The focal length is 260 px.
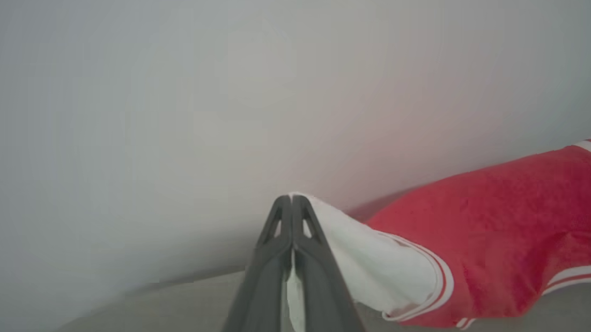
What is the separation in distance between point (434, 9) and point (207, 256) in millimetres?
417

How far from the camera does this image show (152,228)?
0.344m

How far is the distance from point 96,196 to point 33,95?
0.422 feet

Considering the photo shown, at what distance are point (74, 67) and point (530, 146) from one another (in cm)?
49.6

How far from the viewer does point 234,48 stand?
0.665 feet

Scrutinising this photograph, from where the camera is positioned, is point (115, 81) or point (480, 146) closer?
point (115, 81)

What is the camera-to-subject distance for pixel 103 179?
0.275 metres

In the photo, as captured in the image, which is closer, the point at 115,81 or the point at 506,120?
the point at 115,81

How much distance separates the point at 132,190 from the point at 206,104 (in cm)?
14.7

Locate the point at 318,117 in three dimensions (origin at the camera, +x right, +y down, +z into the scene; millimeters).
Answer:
(22, -48, 256)

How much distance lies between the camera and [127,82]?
209mm

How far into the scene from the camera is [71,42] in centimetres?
18.8

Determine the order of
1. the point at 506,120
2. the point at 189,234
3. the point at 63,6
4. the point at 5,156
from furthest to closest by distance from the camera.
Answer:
the point at 189,234 > the point at 506,120 > the point at 5,156 > the point at 63,6

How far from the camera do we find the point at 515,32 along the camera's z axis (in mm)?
242

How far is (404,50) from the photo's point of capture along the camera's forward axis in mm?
225

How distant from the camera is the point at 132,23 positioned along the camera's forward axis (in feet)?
0.626

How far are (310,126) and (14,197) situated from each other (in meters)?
0.339

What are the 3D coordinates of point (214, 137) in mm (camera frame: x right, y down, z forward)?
(-79, -28, 257)

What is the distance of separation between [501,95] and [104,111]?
0.385 m

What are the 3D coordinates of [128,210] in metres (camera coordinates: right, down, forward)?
(-0.202, 0.054, 0.315)

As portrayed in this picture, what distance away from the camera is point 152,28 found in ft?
0.632

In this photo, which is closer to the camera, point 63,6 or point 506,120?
point 63,6

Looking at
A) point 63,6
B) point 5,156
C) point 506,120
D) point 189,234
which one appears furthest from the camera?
point 189,234
